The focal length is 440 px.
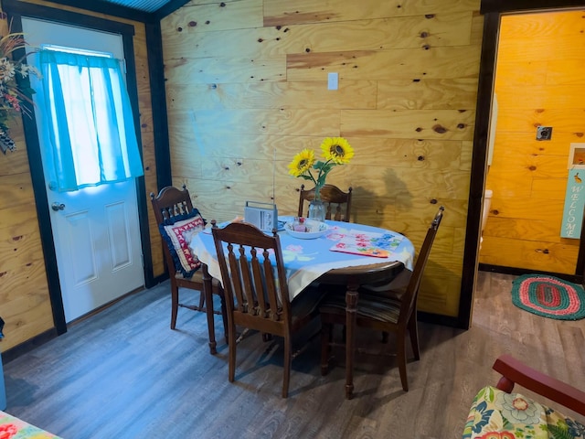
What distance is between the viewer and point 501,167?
4031 millimetres

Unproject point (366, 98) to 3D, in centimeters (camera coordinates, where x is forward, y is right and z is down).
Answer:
(309, 52, -85)

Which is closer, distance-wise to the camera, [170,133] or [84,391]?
[84,391]

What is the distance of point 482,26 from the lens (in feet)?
8.86

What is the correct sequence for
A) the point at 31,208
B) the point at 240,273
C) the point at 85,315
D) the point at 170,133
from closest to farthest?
the point at 240,273
the point at 31,208
the point at 85,315
the point at 170,133

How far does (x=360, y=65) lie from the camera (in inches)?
120

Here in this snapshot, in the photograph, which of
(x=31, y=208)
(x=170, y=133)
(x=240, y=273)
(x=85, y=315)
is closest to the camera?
(x=240, y=273)

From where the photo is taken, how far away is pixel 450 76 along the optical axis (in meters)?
2.84

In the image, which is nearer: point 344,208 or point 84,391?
point 84,391

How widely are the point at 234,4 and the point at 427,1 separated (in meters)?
1.44

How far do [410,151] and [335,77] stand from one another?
75 centimetres

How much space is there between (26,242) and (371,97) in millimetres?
2466

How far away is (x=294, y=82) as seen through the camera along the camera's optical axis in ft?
10.8

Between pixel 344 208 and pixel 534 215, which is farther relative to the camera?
pixel 534 215

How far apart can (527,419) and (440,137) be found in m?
1.88

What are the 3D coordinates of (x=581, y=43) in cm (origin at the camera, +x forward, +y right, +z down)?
(355, 234, -142)

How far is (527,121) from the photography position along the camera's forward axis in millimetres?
3859

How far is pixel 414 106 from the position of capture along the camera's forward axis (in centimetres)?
297

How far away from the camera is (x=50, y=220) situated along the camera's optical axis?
2.92 metres

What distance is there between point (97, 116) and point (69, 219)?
756 millimetres

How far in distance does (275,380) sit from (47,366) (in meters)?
1.40

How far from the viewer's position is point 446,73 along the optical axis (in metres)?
2.84

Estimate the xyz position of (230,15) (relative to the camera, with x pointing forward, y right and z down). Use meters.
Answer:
(3.39, -0.48, -1.57)
